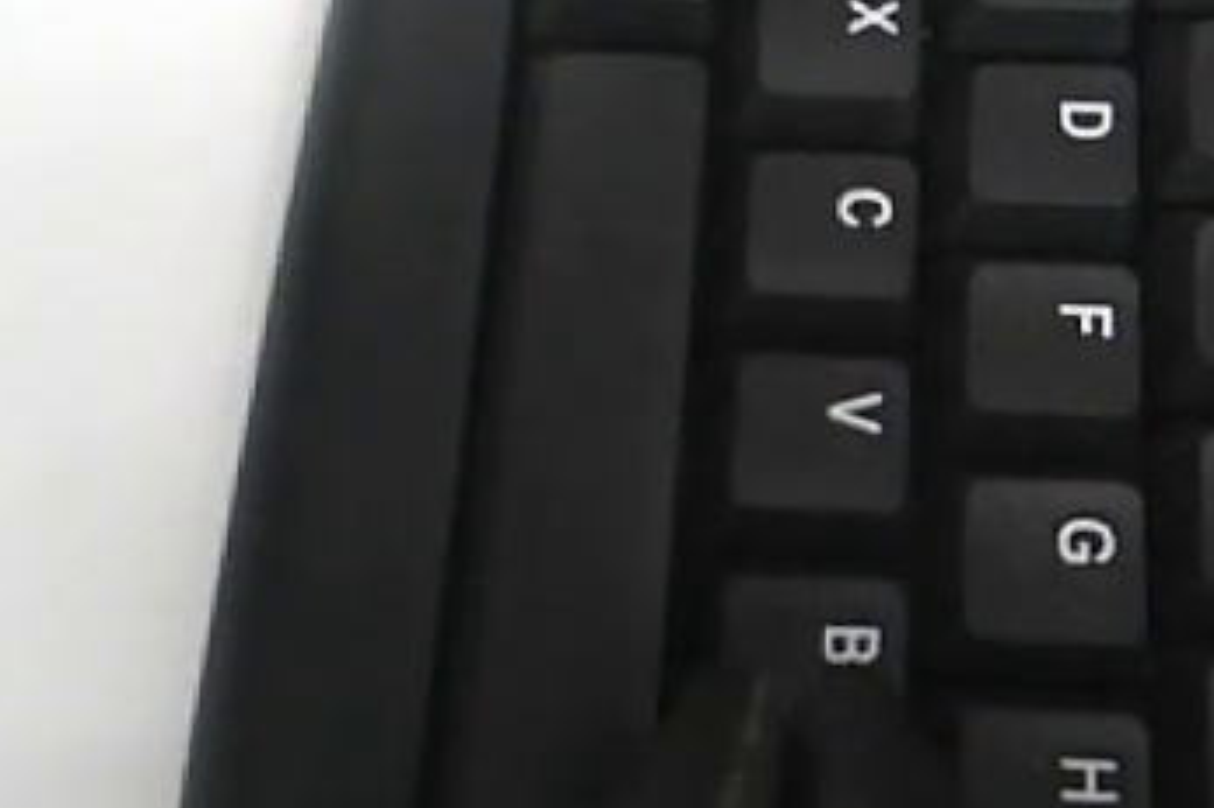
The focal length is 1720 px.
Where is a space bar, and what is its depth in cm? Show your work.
Pixel: (572, 473)
Opposite edges: (473, 501), (675, 524)
Size in pixels = √((675 − 473)² + (524 − 501)²) = 203 px
Physical size ≈ 1.7 cm
Distance = focal length × physical size / size in pixels = 1720 × 1.7 / 203 = 14.4 cm
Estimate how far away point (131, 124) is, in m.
0.171
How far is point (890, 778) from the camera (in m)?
0.098
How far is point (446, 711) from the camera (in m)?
0.138
